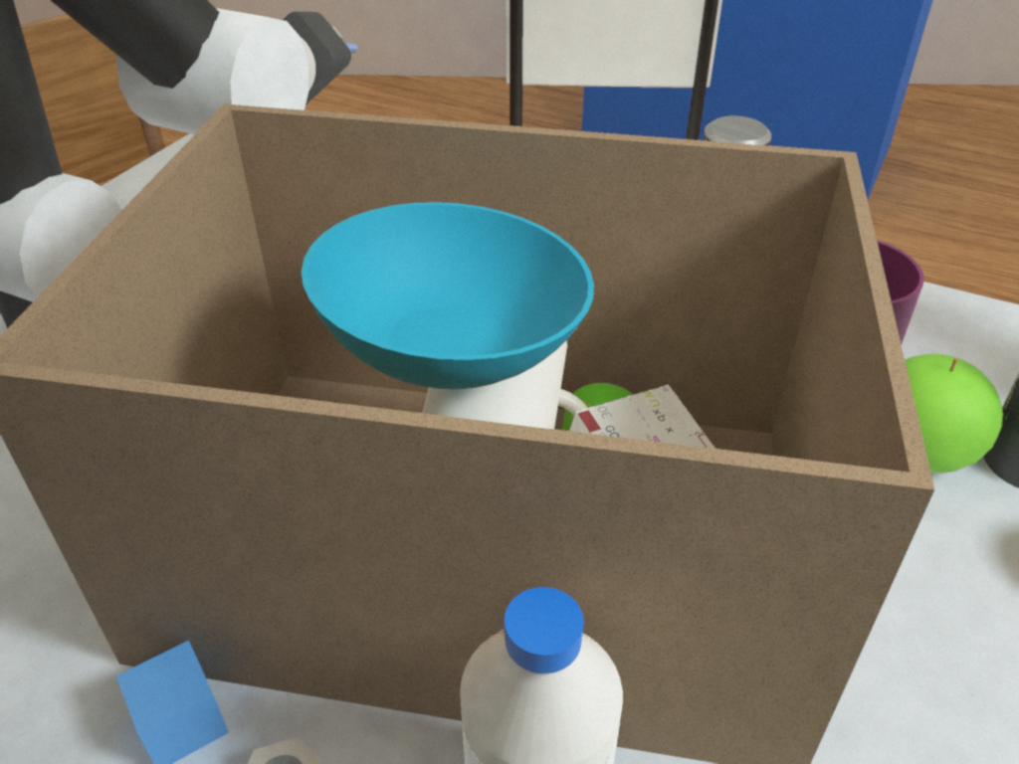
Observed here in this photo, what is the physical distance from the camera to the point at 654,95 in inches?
107.93

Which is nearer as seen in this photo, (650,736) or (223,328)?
(650,736)

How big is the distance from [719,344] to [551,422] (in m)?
0.157

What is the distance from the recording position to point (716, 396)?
0.641 meters

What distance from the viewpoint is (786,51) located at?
2489mm

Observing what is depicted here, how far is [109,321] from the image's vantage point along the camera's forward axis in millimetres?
458

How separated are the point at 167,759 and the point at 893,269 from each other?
1.960ft

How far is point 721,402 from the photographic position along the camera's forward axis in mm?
644

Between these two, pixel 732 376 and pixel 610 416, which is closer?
pixel 610 416

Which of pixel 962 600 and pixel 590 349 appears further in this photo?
pixel 590 349

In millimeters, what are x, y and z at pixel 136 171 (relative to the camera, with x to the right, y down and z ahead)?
(-391, -221, 956)

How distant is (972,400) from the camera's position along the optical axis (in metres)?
0.581

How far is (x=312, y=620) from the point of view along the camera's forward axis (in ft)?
1.484

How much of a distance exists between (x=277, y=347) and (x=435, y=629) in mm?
309

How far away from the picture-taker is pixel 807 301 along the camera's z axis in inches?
22.54

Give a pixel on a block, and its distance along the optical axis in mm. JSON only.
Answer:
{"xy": [172, 704], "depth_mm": 459}

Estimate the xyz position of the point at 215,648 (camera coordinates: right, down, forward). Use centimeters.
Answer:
(-15.7, 14.3, 48.8)

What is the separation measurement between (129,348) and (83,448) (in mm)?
98
